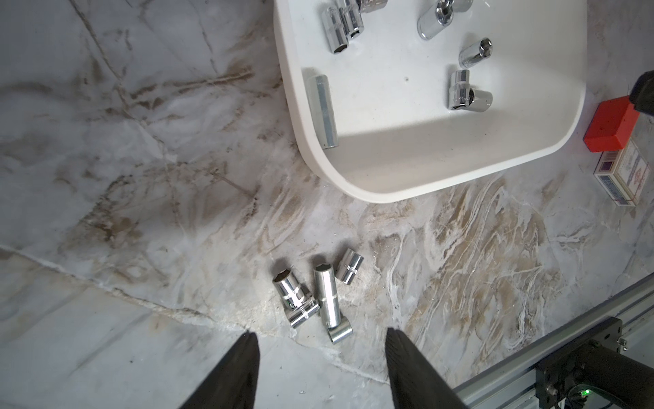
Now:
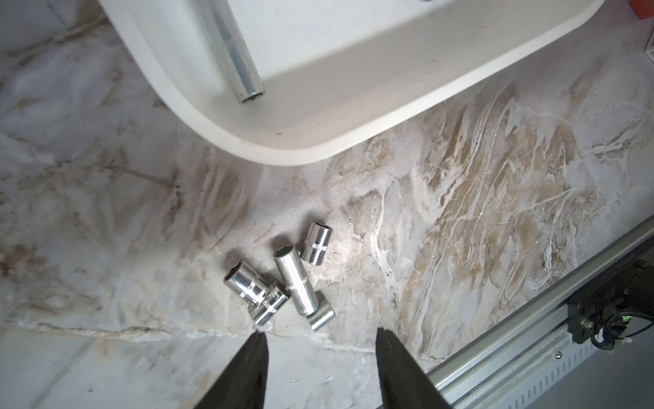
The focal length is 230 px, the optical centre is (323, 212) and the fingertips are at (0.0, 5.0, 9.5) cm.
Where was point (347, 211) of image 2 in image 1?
[373, 246]
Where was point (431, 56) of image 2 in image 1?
[450, 146]
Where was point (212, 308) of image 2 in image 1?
[253, 305]
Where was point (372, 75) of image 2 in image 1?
[408, 150]
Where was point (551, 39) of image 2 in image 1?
[534, 157]
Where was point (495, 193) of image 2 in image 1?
[485, 257]
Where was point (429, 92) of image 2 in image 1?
[458, 175]
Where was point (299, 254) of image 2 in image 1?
[334, 272]
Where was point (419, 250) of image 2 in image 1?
[422, 291]
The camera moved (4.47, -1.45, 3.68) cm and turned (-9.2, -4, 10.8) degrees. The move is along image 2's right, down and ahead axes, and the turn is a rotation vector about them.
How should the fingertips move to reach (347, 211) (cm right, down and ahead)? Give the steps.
In image 1: (373, 246)
Lens distortion: small
Corrected for the turn = (373, 246) rotated by (9.2, 4, -10.8) degrees = (392, 198)
Parallax in x = 392 - 347 = 45 px
Pixels from centre = 392 - 323 = 69 px
Depth = (focal length * move right - pixels from centre * move ahead) / parallax = (230 * 4.47 - 69 * 3.68) / 45 = (1028.1 - 253.92) / 45 = 774.18 / 45 = 17.2 cm
Right of the camera = (x - centre x) * depth / focal length = (347 - 323) * 17.2 / 230 = 1.8 cm
Down from the camera = (y - centre y) * depth / focal length = (211 - 212) * 17.2 / 230 = -0.1 cm
From the fingertips = (right, down, depth) - fingertips = (1.8, -0.1, 17.2) - (0.0, 5.0, 9.5) = (1.8, -5.1, 7.7) cm
Would the fingertips close on that exact spot? no
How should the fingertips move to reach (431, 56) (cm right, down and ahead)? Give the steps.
In image 1: (450, 146)
Lens distortion: small
Corrected for the turn = (450, 146) rotated by (9.2, 4, -10.8) degrees = (462, 72)
Parallax in x = 462 - 431 = 31 px
Pixels from centre = 462 - 323 = 139 px
Depth = (focal length * move right - pixels from centre * move ahead) / parallax = (230 * 4.47 - 139 * 3.68) / 31 = (1028.1 - 511.52) / 31 = 516.58 / 31 = 16.7 cm
Right of the camera ≈ 7.9 cm
Down from the camera ≈ -10.7 cm
From the fingertips = (right, down, depth) - fingertips = (7.9, -10.7, 16.7) - (0.0, 5.0, 9.5) = (7.9, -15.7, 7.2) cm
Would the fingertips close on that exact spot? no
